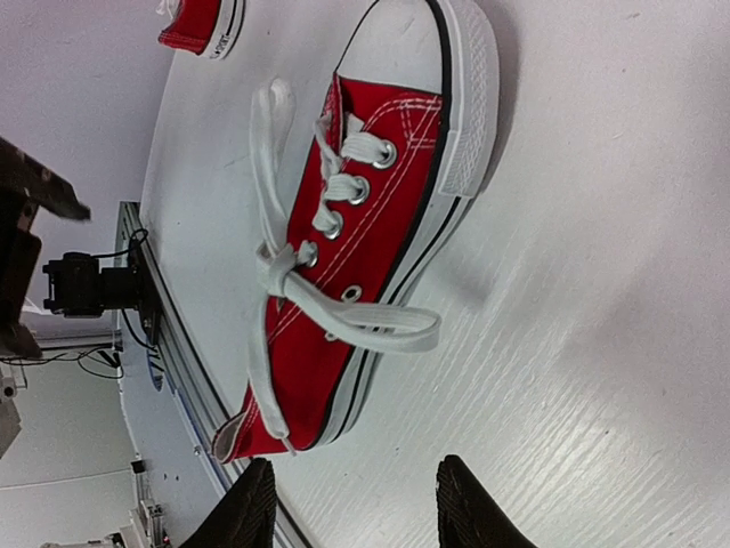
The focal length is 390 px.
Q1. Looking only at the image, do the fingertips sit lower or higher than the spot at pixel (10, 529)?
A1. higher

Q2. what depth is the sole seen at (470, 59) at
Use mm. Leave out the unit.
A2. 120

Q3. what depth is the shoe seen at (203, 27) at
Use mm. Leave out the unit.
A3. 310

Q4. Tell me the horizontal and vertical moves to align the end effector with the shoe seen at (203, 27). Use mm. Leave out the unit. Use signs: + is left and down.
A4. 150, -163

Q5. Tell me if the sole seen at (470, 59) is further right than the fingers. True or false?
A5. true

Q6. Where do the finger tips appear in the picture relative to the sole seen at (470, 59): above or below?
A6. below

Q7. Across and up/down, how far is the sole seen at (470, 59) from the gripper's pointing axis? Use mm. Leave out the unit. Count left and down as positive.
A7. -38, -102

